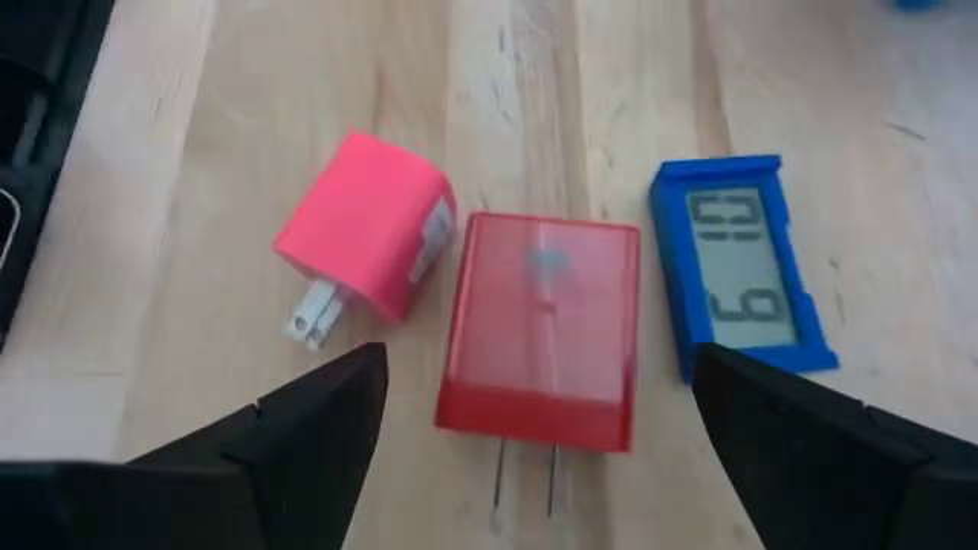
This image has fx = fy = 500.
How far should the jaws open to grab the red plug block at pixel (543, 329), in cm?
Around 4.3 centimetres, I'd say.

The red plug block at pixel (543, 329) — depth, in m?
Somewhere near 0.115 metres.

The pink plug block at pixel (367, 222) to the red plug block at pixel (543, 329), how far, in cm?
~5.0 centimetres

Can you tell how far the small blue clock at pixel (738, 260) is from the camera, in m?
Close to 0.133 metres.

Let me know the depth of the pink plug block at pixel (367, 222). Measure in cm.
I'd estimate 12.2 centimetres.

